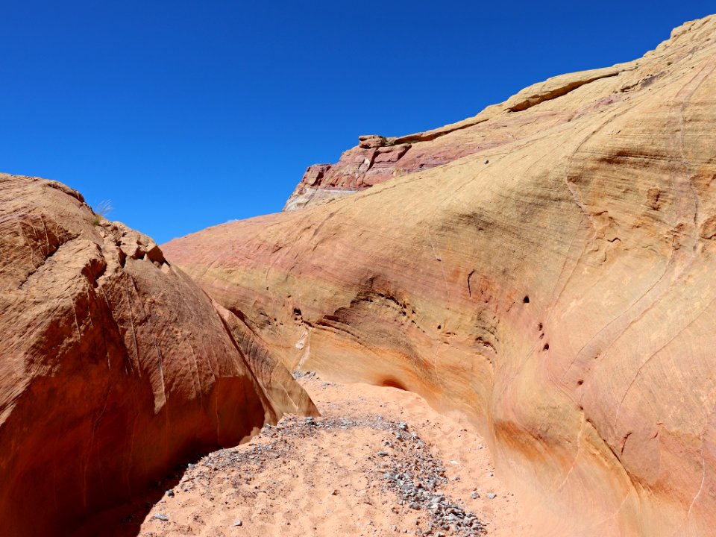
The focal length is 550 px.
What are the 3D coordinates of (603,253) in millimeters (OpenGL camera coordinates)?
(2306, 137, -5176)

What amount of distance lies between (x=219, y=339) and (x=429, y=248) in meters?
3.16

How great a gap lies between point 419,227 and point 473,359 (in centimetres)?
200

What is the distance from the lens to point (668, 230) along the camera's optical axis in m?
4.63

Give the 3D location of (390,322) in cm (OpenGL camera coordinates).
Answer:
(46, -77, -788)

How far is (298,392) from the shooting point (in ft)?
21.5

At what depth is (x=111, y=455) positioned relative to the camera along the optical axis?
4094 mm

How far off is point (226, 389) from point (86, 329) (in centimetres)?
159

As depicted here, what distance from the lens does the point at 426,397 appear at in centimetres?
732

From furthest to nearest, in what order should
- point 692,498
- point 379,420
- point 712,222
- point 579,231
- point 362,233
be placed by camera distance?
1. point 362,233
2. point 379,420
3. point 579,231
4. point 712,222
5. point 692,498

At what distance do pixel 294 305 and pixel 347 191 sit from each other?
4927 millimetres

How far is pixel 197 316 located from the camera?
545cm

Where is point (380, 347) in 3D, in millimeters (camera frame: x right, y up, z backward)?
(330, -1140, -7969)

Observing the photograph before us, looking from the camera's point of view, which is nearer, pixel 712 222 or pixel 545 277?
pixel 712 222

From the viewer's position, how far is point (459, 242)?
7.03 metres

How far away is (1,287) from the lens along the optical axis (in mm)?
3719

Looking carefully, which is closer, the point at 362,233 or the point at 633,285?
the point at 633,285

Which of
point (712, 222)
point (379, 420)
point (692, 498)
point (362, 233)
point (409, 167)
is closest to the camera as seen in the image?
point (692, 498)

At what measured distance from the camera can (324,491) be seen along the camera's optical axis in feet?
15.3

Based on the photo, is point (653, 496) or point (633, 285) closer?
point (653, 496)

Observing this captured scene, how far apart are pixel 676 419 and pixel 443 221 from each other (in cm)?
411

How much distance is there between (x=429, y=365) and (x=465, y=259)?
1473 mm

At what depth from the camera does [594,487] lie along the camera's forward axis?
13.7ft
